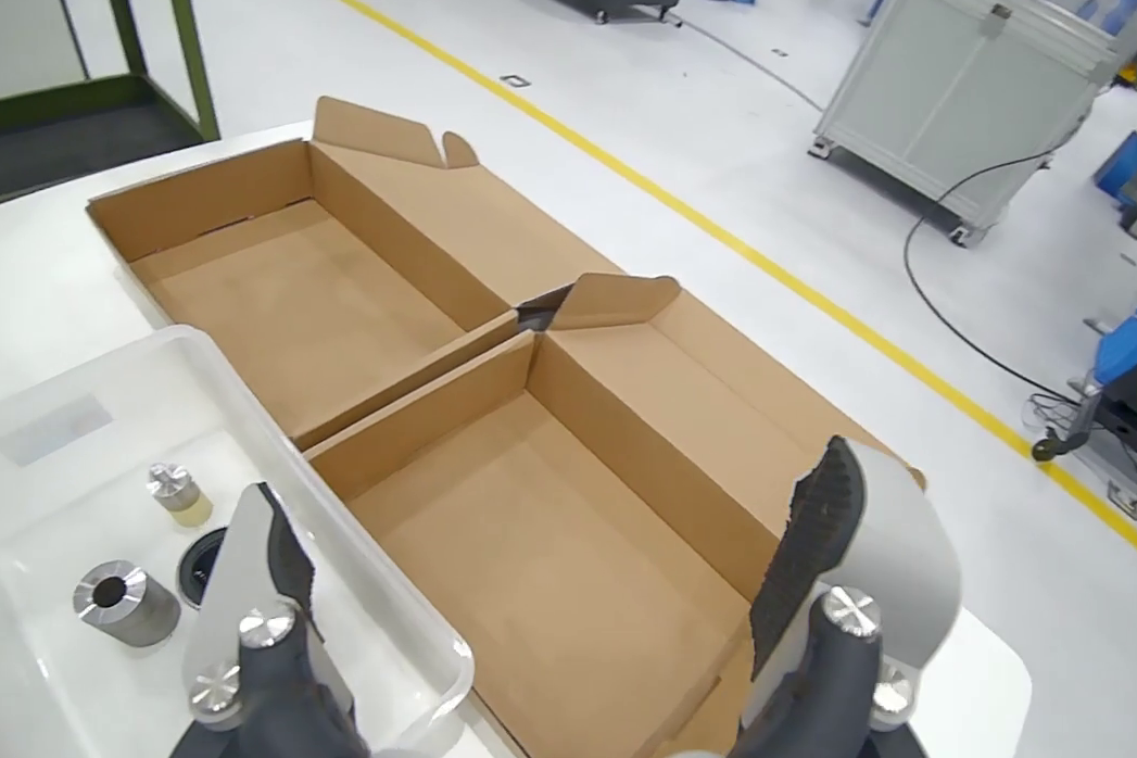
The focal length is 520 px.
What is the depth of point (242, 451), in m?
0.396
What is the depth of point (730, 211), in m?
2.109
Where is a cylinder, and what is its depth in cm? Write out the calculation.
Pixel: (125, 603)
Opposite edges: (82, 579), (174, 628)
Apparent size = sqrt((174 - 82)**2 + (628 - 579)**2) = 104 px
Actual size ~ 5.8 cm
Distance = focal length * actual size / apparent size = 520 * 5.8 / 104 = 29.0 cm
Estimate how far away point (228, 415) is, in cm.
39.1
